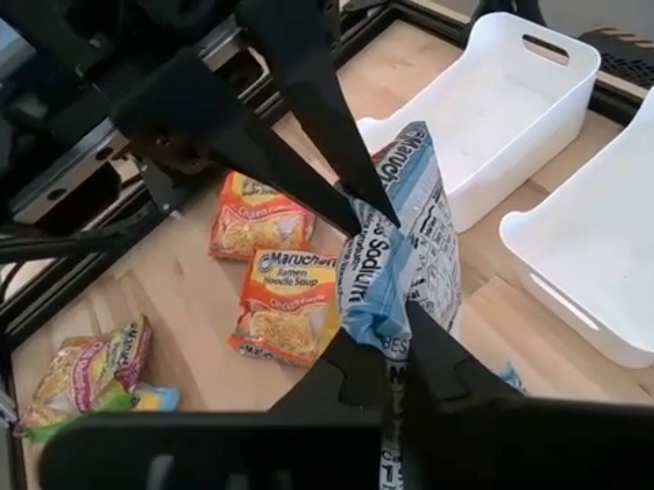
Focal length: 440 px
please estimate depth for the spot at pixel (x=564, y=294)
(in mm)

290 mm

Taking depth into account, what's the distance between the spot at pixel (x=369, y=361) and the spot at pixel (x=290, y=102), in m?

0.087 m

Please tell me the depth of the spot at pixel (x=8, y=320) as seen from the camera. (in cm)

63.4 cm

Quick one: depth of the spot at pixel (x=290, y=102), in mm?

133 mm

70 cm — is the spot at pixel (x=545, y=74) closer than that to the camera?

Yes

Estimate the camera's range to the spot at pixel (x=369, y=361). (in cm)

7.5 cm

